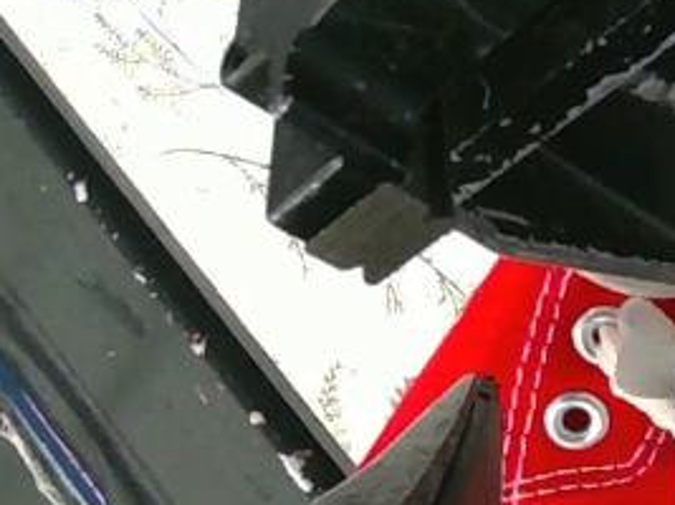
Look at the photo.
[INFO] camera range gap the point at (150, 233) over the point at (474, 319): 12 centimeters
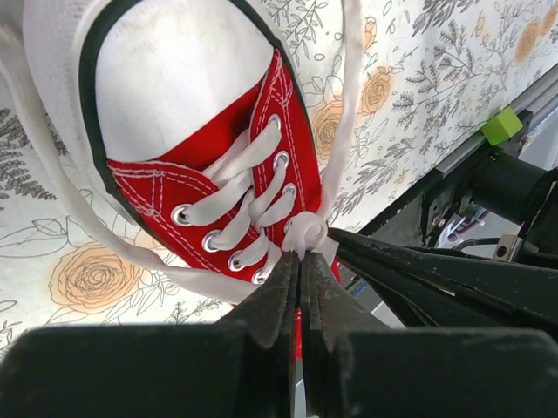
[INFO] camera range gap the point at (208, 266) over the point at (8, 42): 3 centimeters
